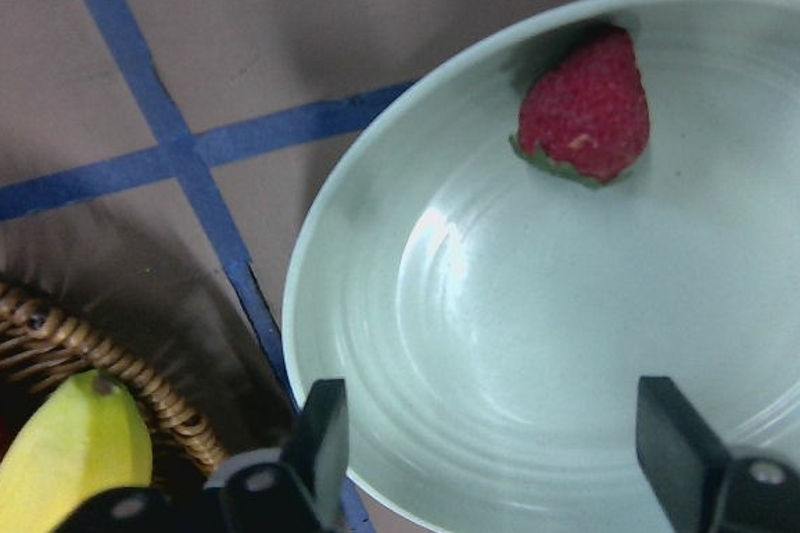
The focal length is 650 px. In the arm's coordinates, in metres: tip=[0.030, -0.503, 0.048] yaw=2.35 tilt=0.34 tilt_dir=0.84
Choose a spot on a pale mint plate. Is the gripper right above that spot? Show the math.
Pale mint plate: at (492, 300)
Where the gripper would land: (482, 292)
Gap right in the picture ≈ 0.002 m
Gap up in the picture ≈ -0.004 m
Picture right, in the arm's axes = (cos(yaw), sin(yaw)) = (cos(2.35), sin(2.35)) = (-0.703, 0.711)
Picture up, in the arm's axes = (-sin(yaw), cos(yaw)) = (-0.711, -0.703)
Move = gap right × picture right + gap up × picture up = 0.002 × (-0.703, 0.711) + (-0.004) × (-0.711, -0.703) = (0.001, 0.004) m
New position = tip + move = (0.030, -0.503) + (0.001, 0.004) = (0.031, -0.499) m
Distance to move = √(0.001² + 0.004²) = 0.004 m
Lined up (within 0.02 m)? 0.004 < 0.02, so yes
